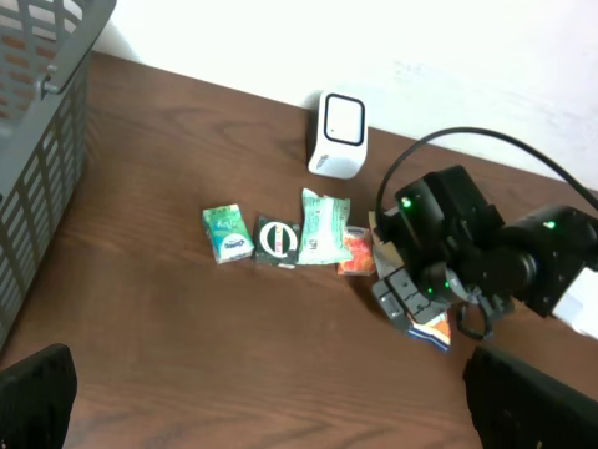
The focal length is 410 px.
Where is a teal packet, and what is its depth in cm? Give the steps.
Pixel: (223, 223)
Opposite edges: (219, 207), (236, 258)
Span in pixels = sqrt((236 - 219)**2 + (258 - 207)**2) = 54 px
Real span ~ 7.6 cm
Depth = focal length * real span / span in pixels = 410 * 7.6 / 54 = 57.7 cm
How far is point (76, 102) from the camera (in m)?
0.382
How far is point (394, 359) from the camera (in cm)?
56.7
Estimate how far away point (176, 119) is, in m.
0.653
